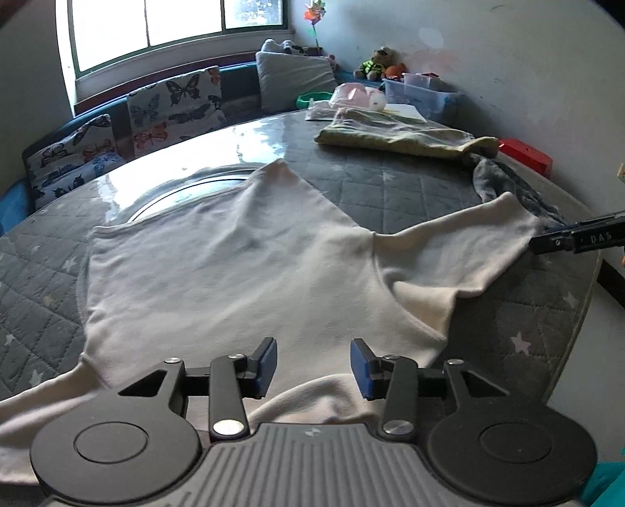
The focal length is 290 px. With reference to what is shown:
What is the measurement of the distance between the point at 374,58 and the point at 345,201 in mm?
1995

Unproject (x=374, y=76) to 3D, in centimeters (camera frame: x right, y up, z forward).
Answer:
(42.8, 140.6, 169.1)

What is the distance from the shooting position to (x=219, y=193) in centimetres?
35.1

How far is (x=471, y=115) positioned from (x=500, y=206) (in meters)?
1.60

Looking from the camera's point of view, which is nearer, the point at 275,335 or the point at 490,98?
the point at 275,335

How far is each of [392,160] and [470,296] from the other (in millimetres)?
283

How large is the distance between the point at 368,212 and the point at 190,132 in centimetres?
163.4

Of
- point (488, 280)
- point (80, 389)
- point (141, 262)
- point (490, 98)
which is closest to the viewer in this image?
point (80, 389)

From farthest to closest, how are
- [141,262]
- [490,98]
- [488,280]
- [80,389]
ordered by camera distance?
1. [490,98]
2. [141,262]
3. [488,280]
4. [80,389]

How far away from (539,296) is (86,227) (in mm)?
577

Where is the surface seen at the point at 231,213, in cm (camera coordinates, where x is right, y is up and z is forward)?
(-9.5, 6.8, 31.8)

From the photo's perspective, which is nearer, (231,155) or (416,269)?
(416,269)

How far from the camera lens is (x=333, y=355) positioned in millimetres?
193

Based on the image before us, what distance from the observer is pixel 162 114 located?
4.521ft

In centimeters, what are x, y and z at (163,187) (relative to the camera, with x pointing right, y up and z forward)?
(-22.9, 13.2, 38.6)

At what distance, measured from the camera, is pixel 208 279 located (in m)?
0.25

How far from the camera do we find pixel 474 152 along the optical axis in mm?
395

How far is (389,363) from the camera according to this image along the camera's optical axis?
0.10 metres

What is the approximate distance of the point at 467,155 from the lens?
38.9 cm

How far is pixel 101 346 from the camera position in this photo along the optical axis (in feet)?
0.60

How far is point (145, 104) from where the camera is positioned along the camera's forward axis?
1302 millimetres

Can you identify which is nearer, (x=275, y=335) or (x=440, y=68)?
(x=275, y=335)

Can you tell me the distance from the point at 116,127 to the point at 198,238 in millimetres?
1711
